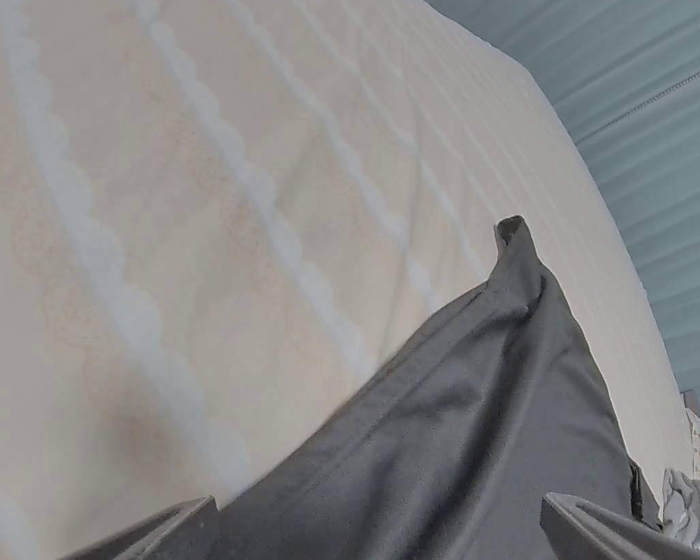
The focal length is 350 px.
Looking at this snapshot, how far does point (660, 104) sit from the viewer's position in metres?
1.003

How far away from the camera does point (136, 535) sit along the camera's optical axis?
62 mm

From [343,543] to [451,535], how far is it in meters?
0.063

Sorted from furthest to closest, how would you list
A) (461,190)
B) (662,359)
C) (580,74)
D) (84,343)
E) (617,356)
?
(580,74)
(662,359)
(617,356)
(461,190)
(84,343)

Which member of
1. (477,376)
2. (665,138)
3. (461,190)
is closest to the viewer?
(477,376)

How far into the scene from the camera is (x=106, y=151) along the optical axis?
0.431ft

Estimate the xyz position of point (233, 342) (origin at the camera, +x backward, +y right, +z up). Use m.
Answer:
(-0.134, -0.046, -0.023)

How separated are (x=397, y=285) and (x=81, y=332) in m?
0.150

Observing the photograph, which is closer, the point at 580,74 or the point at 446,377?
the point at 446,377

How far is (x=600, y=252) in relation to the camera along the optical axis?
0.621 meters

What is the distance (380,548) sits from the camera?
0.119 metres

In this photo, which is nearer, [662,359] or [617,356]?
[617,356]

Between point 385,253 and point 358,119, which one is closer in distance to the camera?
point 385,253

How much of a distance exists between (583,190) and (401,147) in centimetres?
73.8

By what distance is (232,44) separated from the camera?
0.201 metres

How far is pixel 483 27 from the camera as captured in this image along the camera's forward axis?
1356mm

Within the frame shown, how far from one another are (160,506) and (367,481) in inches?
3.13

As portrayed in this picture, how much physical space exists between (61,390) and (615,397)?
54.8cm

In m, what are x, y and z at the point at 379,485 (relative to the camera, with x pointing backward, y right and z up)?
(-0.130, 0.011, -0.084)

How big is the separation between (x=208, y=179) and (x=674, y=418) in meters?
1.243

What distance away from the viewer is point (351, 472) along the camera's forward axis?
0.418 ft

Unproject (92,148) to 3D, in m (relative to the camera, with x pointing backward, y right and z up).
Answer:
(-0.128, -0.107, 0.057)

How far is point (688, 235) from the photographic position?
1071 mm
